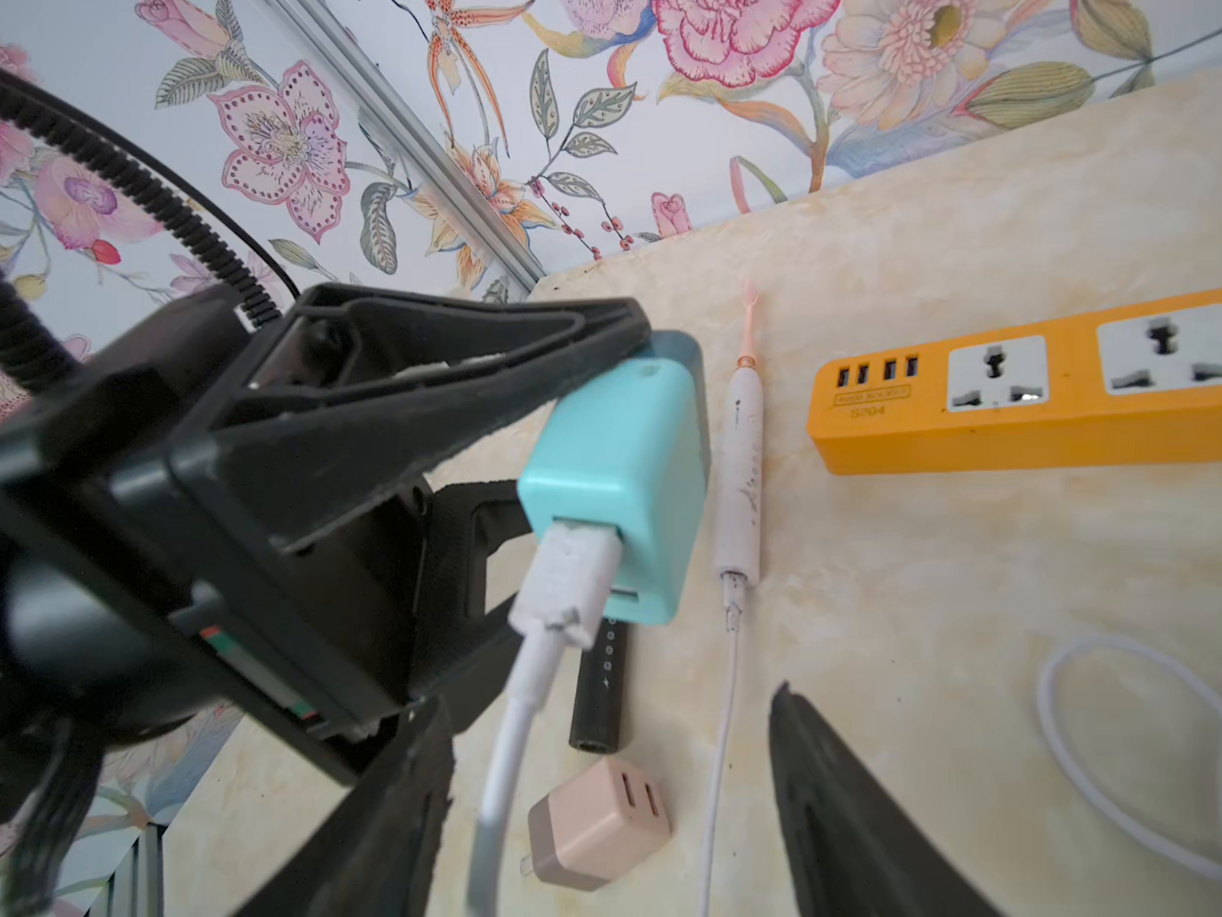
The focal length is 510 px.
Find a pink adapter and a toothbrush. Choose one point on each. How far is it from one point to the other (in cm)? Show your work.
Pink adapter: pixel (595, 822), depth ≈ 19.7 cm
Toothbrush: pixel (740, 444), depth ≈ 29.7 cm
Offset across the image ≈ 15.7 cm
Depth offset = 29.7 - 19.7 = 10.0 cm
Distance = √(offset across the image² + depth offset²) = √(15.7² + 10.0²) = 18.6 cm
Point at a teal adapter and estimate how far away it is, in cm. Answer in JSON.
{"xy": [616, 444], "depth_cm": 8.7}
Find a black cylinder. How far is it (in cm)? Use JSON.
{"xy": [601, 690], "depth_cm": 25.4}
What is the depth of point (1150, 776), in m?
0.150
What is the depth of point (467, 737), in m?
0.319
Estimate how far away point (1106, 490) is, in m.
0.195
